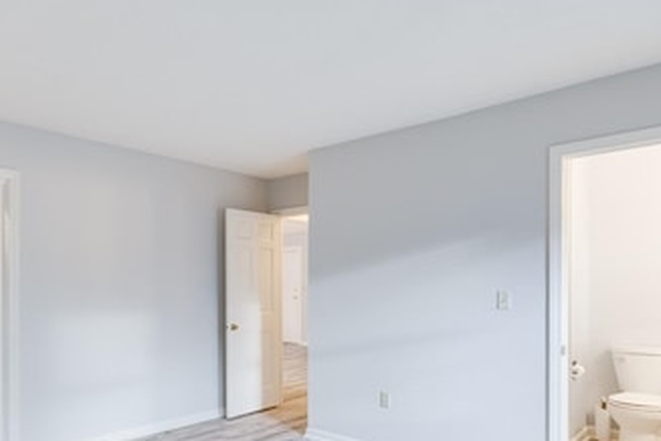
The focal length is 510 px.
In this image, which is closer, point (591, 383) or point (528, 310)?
point (528, 310)

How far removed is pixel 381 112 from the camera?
12.1 feet

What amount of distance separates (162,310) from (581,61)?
344cm

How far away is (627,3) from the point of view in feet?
8.27

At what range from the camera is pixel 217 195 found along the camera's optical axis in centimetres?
498

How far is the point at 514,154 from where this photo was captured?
11.7ft

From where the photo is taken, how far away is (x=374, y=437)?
3.88 meters

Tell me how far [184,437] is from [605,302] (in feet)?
12.3

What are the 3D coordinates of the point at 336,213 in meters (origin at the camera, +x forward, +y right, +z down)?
(4.34, 0.00, -0.03)

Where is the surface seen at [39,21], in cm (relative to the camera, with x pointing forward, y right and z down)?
(222, -131, -88)

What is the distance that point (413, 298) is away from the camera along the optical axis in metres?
3.83

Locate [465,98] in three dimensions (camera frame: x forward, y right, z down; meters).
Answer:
(3.52, 0.79, -0.72)

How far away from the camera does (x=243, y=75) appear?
2.92m

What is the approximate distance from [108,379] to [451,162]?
10.2 feet

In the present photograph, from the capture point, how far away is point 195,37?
246cm

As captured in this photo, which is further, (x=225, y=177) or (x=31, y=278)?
(x=225, y=177)

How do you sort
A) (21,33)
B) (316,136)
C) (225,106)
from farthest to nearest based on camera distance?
1. (316,136)
2. (225,106)
3. (21,33)

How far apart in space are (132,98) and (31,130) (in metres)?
1.07

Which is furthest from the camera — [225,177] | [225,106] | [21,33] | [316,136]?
[225,177]

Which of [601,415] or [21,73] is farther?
[601,415]

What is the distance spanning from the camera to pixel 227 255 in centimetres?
481

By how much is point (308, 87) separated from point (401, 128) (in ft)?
3.67

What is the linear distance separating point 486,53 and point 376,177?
143cm
